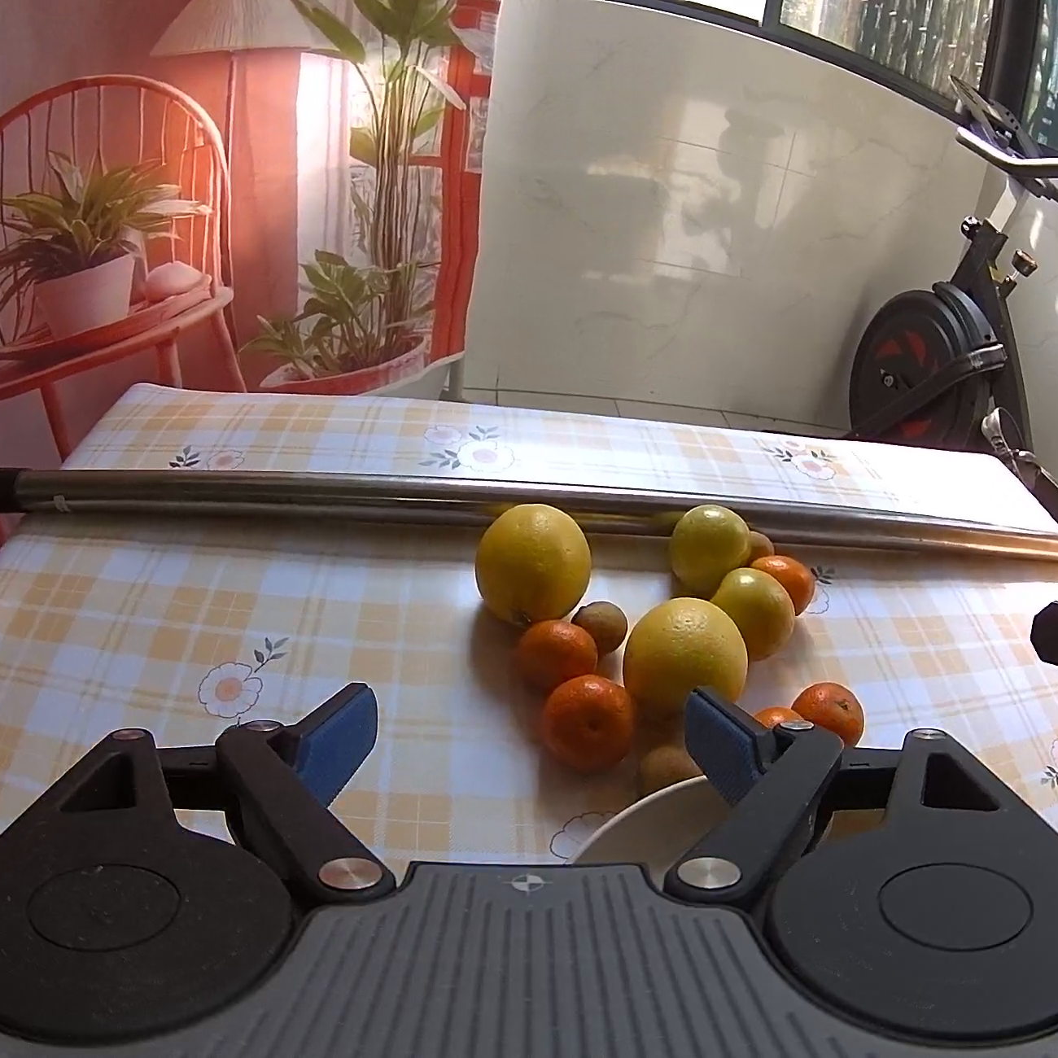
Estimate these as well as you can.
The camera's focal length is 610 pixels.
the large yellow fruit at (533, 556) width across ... 5.4 centimeters
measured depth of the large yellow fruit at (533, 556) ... 27.6 centimeters
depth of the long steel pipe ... 32.3 centimeters
